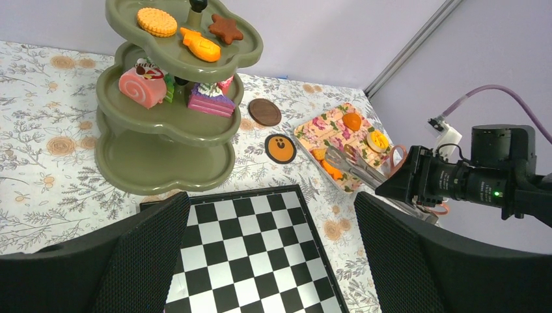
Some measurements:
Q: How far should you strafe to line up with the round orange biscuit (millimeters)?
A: 150 mm to the left.
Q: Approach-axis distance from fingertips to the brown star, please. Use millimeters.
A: About 310 mm.
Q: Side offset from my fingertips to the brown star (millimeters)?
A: 74 mm to the left.
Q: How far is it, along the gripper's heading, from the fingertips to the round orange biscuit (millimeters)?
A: About 272 mm.
